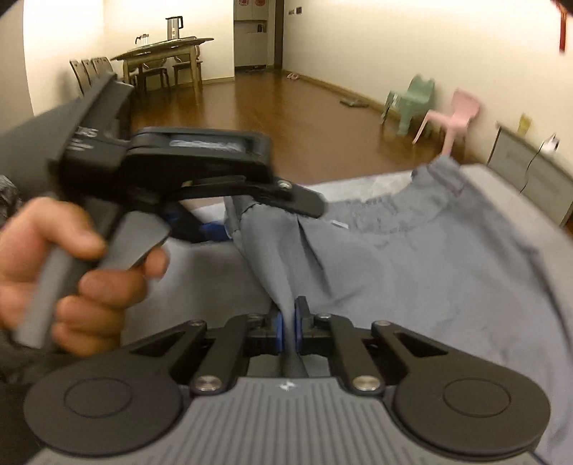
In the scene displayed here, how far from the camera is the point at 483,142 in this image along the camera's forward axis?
5.082 feet

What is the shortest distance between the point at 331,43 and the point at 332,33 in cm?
14.4

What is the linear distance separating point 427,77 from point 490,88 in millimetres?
675

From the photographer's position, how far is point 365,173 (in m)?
1.411

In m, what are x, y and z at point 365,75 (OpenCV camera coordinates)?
(0.902, -1.896, 2.531)

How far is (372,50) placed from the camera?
7.410 feet

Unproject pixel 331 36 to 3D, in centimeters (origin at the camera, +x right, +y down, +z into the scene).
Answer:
(59.7, -271.4, 272.9)

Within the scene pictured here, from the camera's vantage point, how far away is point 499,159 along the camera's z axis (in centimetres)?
117.9

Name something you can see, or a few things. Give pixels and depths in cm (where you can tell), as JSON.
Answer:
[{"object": "pink chair", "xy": [463, 108], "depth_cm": 157.8}, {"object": "grey garment", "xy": [412, 272]}, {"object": "grey cabinet", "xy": [530, 171]}, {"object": "grey table", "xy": [200, 272]}, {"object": "green chair", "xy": [412, 100], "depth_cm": 183.8}, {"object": "dining table", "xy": [164, 53]}]

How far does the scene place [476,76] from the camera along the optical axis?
4.439 feet

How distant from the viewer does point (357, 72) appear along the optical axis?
2623 mm

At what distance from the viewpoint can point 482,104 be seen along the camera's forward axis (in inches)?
55.82

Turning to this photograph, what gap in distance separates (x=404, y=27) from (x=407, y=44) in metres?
0.194

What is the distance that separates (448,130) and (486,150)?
39.4cm

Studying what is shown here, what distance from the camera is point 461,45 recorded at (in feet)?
4.325
